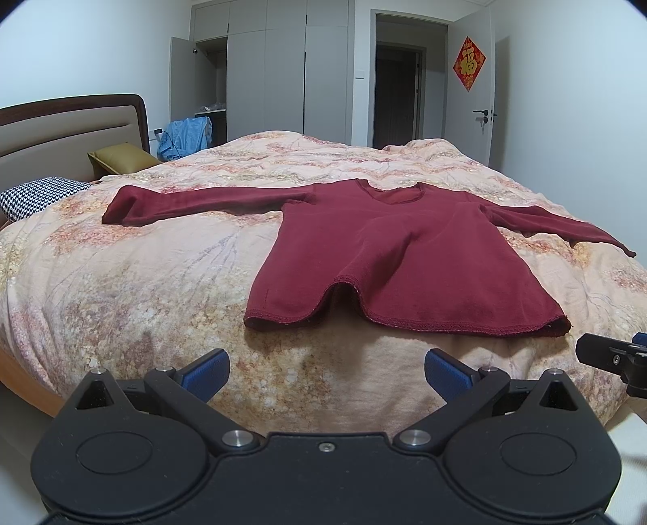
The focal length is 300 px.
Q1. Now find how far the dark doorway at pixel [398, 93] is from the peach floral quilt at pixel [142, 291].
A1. Looks like 4.713m.

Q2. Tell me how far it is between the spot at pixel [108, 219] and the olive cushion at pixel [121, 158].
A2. It comes to 1.386m.

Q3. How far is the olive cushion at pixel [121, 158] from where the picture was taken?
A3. Roughly 1.405m from the viewpoint.

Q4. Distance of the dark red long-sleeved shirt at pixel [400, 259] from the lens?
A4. 0.359m.

